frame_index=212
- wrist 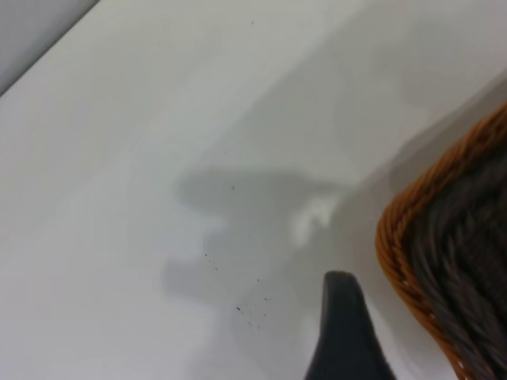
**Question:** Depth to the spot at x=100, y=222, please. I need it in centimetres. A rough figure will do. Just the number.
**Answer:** 39

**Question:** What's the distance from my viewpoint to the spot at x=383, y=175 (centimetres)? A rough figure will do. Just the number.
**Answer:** 38

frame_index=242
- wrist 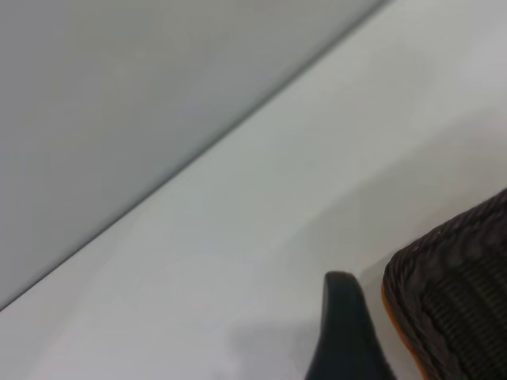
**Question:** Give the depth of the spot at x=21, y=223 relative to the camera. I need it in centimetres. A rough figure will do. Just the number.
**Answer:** 57

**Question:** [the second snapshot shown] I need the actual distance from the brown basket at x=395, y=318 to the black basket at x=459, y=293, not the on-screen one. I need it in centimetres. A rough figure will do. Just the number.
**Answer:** 6

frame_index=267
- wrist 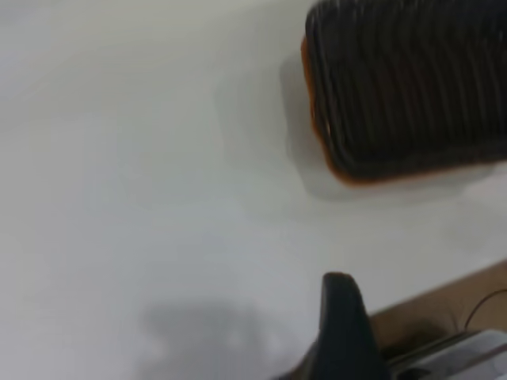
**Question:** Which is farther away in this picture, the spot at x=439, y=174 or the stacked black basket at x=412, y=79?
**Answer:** spot at x=439, y=174

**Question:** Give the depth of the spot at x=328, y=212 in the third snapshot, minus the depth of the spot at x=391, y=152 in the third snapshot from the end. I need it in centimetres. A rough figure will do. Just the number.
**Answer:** 23

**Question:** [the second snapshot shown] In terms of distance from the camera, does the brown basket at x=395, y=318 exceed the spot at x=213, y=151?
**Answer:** No.

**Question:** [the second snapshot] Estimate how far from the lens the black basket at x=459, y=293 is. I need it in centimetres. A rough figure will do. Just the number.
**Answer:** 43

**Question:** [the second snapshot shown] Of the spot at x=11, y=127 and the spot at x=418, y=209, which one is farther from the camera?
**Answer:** spot at x=418, y=209

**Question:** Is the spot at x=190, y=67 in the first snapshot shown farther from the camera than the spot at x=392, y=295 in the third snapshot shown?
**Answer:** No.

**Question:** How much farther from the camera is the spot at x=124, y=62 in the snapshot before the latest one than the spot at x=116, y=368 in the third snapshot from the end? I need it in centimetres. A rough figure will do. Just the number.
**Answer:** 10

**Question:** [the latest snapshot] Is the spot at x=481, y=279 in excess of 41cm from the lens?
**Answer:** Yes.

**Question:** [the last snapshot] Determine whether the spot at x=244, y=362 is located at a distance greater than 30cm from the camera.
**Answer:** Yes.

